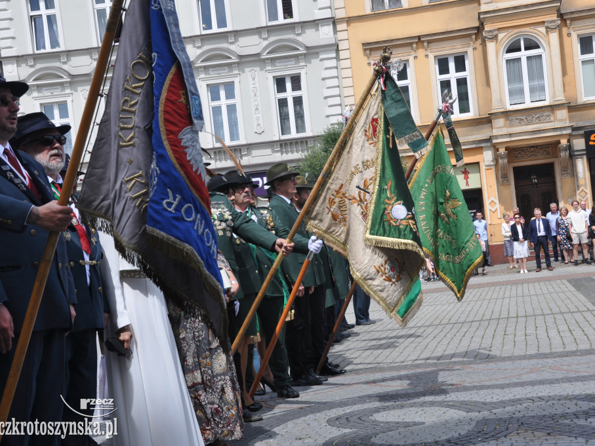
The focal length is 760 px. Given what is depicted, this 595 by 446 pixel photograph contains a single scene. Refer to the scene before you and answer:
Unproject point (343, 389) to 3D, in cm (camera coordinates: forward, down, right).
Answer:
(730, 160, 44)

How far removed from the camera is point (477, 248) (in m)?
8.55

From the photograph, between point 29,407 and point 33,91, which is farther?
point 33,91

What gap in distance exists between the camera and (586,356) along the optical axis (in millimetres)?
7535

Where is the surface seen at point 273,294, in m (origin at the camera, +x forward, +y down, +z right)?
(7.17, 0.67, -0.22)

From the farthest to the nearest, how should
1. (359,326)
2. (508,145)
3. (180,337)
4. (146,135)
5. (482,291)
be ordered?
1. (508,145)
2. (482,291)
3. (359,326)
4. (180,337)
5. (146,135)

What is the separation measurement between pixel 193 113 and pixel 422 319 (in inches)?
384

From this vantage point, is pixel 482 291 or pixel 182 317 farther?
pixel 482 291

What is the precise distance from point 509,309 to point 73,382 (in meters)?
9.83

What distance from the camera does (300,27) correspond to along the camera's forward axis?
90.1ft

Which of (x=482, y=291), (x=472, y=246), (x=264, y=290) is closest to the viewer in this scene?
(x=264, y=290)

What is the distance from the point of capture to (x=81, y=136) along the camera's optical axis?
336 centimetres

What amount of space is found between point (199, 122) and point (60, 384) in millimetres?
1597

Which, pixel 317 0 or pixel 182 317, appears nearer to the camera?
pixel 182 317

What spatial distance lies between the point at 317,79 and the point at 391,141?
21.1 metres

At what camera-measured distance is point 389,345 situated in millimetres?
10508

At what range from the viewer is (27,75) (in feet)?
91.7

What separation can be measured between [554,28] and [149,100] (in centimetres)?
2472

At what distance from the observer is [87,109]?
331cm

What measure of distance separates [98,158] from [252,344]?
3.19m

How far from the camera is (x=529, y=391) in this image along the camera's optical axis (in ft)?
19.6

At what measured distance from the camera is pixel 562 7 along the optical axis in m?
26.5

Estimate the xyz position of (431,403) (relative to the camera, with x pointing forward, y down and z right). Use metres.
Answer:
(5.95, 1.42, 1.05)
